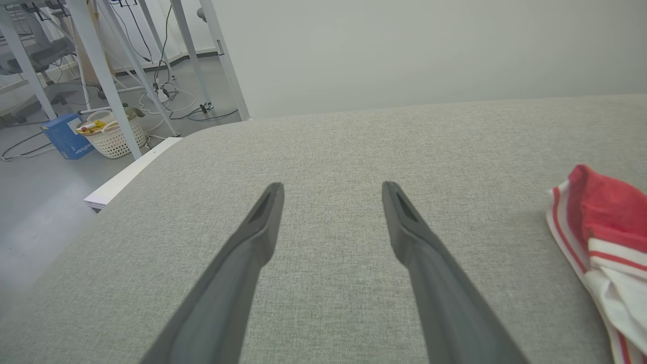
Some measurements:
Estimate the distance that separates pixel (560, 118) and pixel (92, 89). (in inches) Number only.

122.5

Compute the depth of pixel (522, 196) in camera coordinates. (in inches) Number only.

8.3

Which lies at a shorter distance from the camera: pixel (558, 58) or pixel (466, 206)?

pixel (466, 206)

